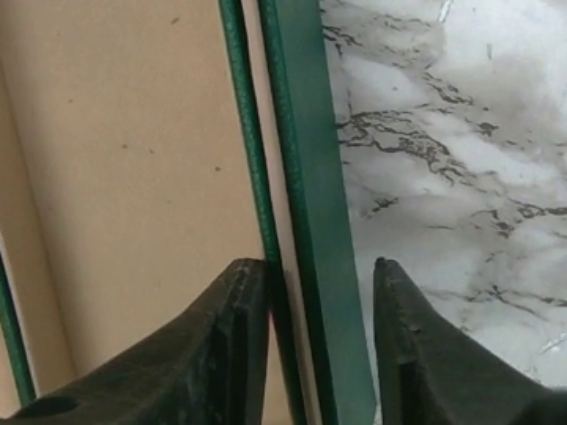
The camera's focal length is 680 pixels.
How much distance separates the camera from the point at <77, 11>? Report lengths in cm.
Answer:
15.9 centimetres
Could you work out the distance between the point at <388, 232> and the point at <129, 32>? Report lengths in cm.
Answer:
9.0 centimetres
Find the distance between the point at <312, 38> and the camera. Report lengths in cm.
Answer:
17.1 centimetres
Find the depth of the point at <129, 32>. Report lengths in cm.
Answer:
15.8 centimetres
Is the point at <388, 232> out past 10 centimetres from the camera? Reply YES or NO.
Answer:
YES
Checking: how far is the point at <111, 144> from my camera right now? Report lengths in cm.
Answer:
16.6 centimetres
